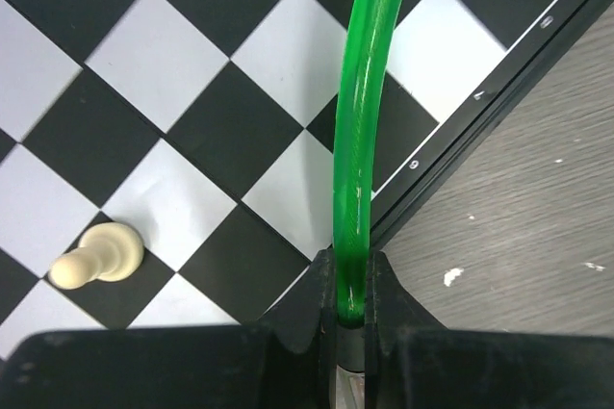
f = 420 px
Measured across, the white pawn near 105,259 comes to 3 cm.
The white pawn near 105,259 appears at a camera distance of 14 cm.
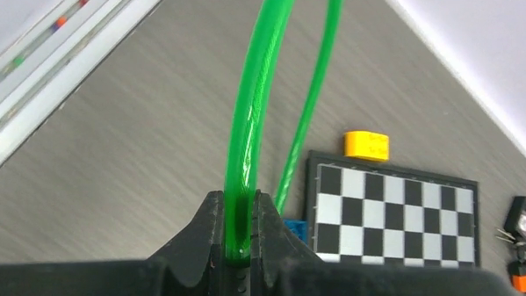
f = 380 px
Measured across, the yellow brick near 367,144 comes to 4 cm.
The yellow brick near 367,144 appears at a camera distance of 48 cm.
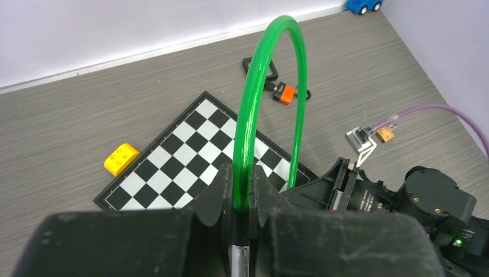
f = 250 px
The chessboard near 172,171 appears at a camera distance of 49 cm.
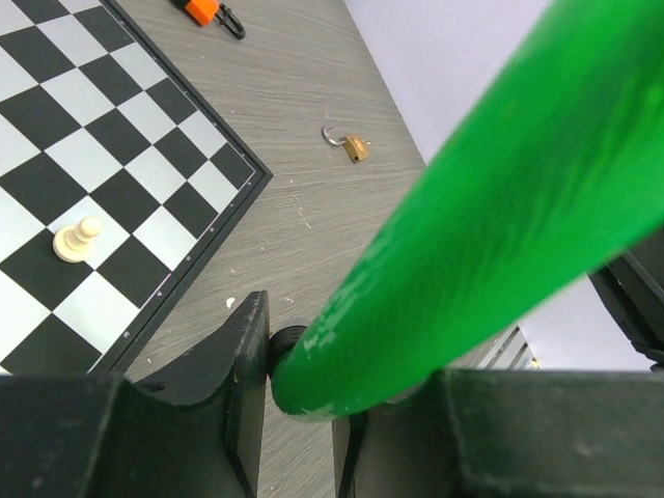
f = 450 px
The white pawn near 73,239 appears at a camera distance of 25 cm.
